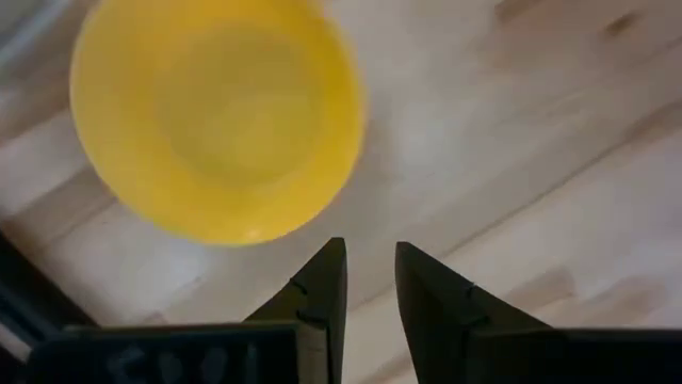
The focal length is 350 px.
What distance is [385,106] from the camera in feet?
0.642

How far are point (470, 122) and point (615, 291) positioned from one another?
0.581 ft

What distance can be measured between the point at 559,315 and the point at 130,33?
12.37 inches

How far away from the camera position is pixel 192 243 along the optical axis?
0.208 metres

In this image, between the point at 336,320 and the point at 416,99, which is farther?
the point at 416,99

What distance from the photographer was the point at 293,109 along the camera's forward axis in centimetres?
18.4

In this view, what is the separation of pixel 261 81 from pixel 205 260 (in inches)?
4.47

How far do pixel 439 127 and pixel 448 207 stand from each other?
0.051 meters

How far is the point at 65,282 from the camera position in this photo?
20.7cm

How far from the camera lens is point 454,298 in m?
0.069

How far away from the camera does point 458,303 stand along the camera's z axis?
67 millimetres

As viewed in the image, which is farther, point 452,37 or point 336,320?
point 452,37

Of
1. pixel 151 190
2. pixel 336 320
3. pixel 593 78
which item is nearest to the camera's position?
pixel 336 320

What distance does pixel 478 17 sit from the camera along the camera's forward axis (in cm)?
18.7

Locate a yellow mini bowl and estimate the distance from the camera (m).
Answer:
(218, 118), 0.180 m

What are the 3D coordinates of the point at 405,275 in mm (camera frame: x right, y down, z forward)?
(16, 21, 89)

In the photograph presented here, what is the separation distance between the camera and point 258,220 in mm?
173

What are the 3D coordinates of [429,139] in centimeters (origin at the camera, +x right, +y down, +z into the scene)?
(5.1, -3.3, 20.4)
